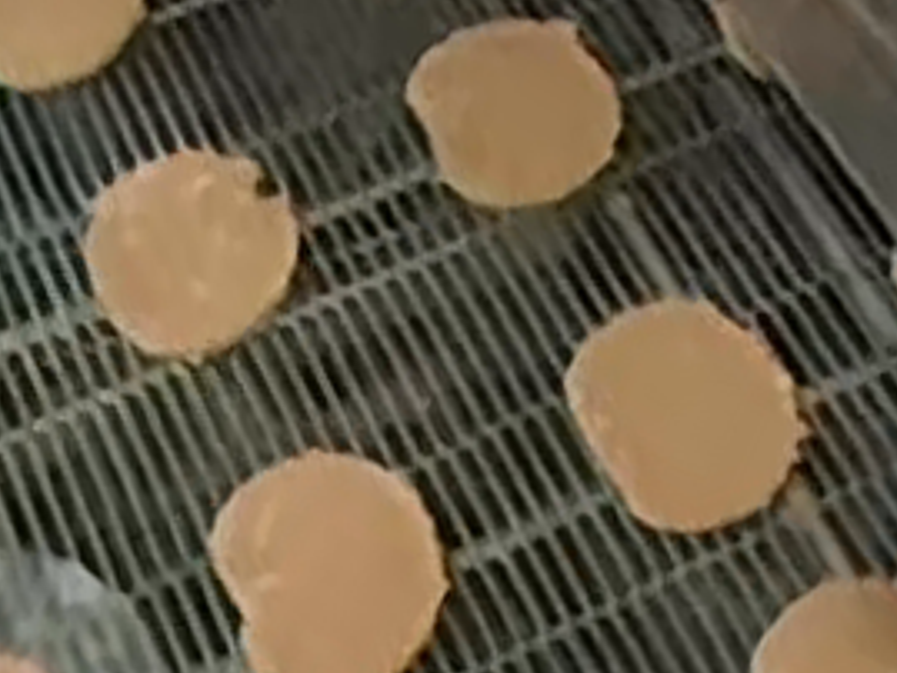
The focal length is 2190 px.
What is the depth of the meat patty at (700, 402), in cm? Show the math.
Endpoints: (620, 313), (759, 513)
Physical size ≈ 7.2 cm
Apparent size = √((759 − 620)² + (513 − 313)²) = 244 px
Distance from the camera = focal length × physical size ÷ apparent size = 2190 × 7.2 ÷ 244 = 64.6 cm
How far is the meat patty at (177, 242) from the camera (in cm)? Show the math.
Endpoints: (80, 244), (301, 244)
Physical size ≈ 6.9 cm
Apparent size = 301 − 80 = 221 px
Distance from the camera = focal length × physical size ÷ apparent size = 2190 × 6.9 ÷ 221 = 68.4 cm
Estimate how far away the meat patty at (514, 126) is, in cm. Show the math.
Endpoints: (408, 106), (622, 106)
Physical size ≈ 7.0 cm
Apparent size = 622 − 408 = 214 px
Distance from the camera = focal length × physical size ÷ apparent size = 2190 × 7.0 ÷ 214 = 71.6 cm
